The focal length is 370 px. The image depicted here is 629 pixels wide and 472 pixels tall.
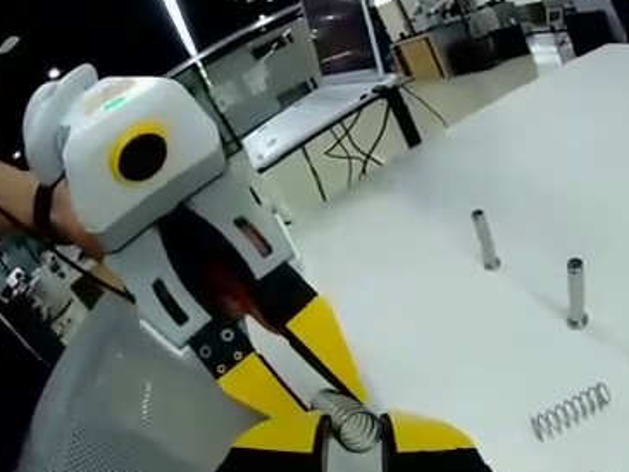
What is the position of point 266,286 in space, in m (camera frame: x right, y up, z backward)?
(-0.021, -0.022, -0.156)

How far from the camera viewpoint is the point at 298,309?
0.150 meters

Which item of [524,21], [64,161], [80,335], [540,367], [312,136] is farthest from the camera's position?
[524,21]

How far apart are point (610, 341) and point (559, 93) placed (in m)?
0.596

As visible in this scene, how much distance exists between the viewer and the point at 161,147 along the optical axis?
0.447 ft

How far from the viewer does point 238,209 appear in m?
0.175

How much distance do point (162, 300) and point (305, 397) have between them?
0.188 meters

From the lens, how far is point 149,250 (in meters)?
0.163

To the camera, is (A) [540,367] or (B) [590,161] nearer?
(A) [540,367]

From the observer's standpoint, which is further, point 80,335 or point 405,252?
point 405,252

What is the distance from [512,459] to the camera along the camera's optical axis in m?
0.162

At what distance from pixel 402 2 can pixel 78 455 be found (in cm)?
662.2

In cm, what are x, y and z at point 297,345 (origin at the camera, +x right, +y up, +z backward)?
(-0.8, -4.6, -15.0)

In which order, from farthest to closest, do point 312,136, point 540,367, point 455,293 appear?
point 312,136 → point 455,293 → point 540,367

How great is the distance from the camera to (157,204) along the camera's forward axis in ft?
0.519

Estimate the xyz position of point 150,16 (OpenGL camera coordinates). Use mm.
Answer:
(-2284, 3003, -3967)

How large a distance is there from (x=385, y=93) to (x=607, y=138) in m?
0.339

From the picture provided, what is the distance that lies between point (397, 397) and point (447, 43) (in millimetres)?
5200

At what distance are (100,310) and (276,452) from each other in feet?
0.909

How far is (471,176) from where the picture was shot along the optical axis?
1.526 feet

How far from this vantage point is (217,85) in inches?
227.65

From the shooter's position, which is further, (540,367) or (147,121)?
(540,367)

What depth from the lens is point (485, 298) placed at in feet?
0.924
